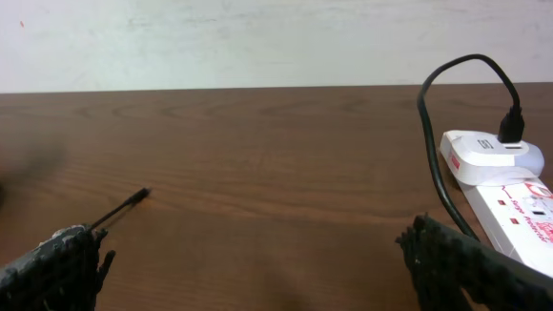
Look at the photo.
forward fingertip travel left to the white adapter at (497, 168): 0.18 metres
the white adapter at (497, 168) offset left or right of the jaws: 0.24 metres to the right
